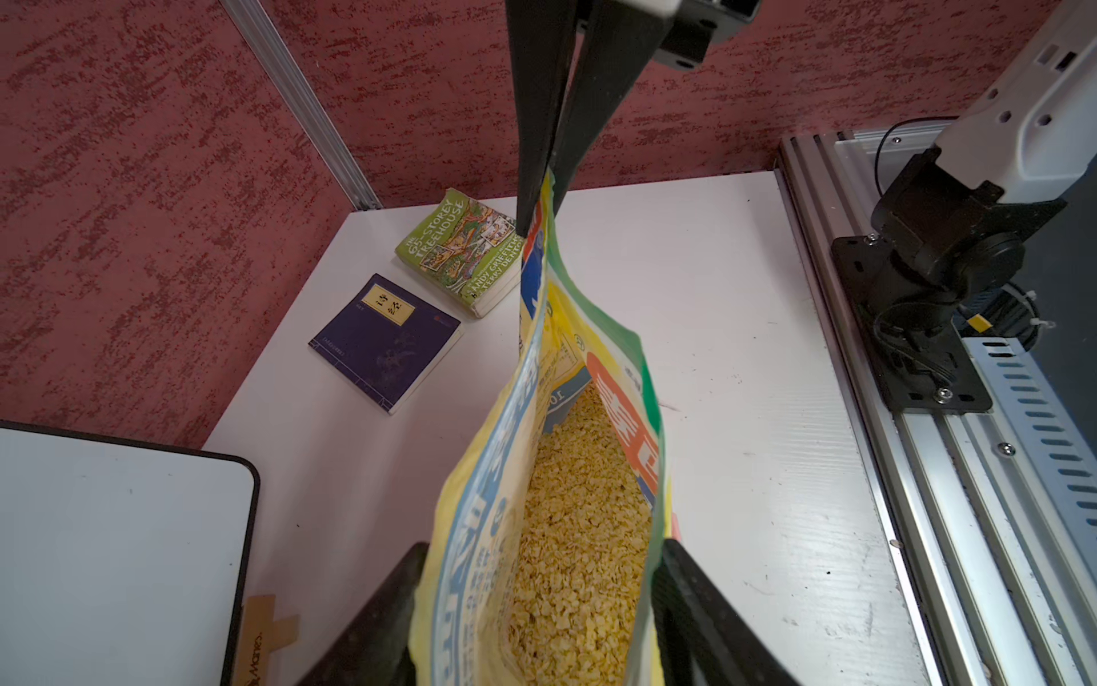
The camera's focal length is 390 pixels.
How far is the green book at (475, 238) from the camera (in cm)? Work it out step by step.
Real size ≈ 13.3 cm
Edge pixels: (439, 288), (497, 211)
Apparent size = √((497 − 439)² + (288 − 211)²) = 96 px
Depth = focal length × real size / apparent size = 390 × 13.3 / 96 = 54.0 cm
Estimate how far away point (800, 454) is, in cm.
33.3
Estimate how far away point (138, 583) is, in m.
0.272
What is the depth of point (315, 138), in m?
0.653
